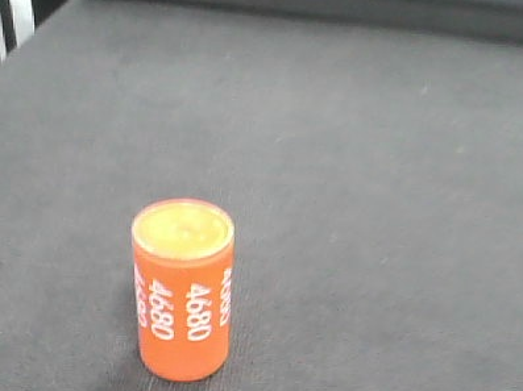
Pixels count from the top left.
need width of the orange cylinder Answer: My estimate is 4.1 centimetres.
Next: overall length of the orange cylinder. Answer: I make the orange cylinder about 8.4 centimetres.
